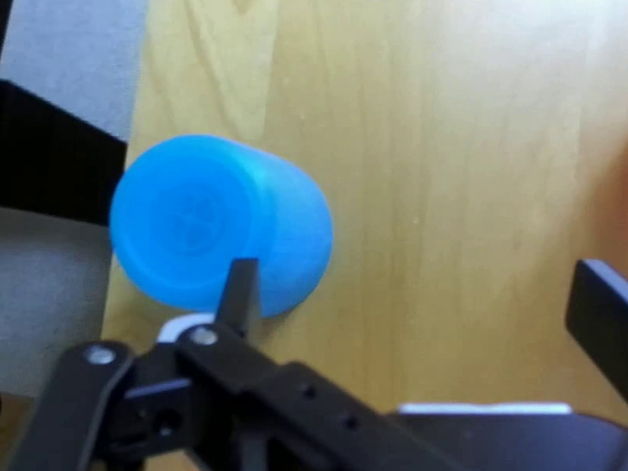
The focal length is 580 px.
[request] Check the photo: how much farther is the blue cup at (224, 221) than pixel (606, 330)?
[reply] 0.038 m.
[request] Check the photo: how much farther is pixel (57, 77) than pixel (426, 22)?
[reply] 0.868 m.
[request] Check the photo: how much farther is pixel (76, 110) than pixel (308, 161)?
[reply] 0.857 m.
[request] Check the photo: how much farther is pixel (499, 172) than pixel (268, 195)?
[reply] 0.071 m.
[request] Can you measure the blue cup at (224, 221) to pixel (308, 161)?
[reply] 0.092 m.
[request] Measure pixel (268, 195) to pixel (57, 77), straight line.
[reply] 1.110 m.
